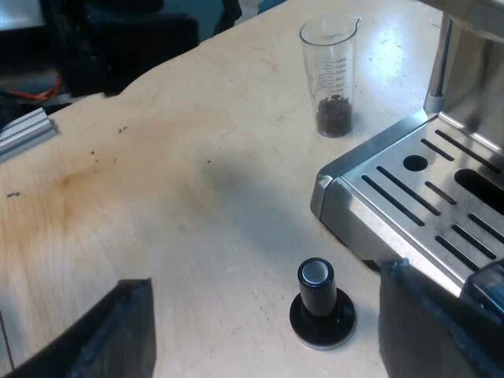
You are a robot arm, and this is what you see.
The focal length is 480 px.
- Determine the physical width of the black knob. [centimeters] Answer in a sentence.
- That'd be about 4.8cm.
- Farther one, the black knob or the aluminium rail? Answer in a sentence.
- I think the aluminium rail.
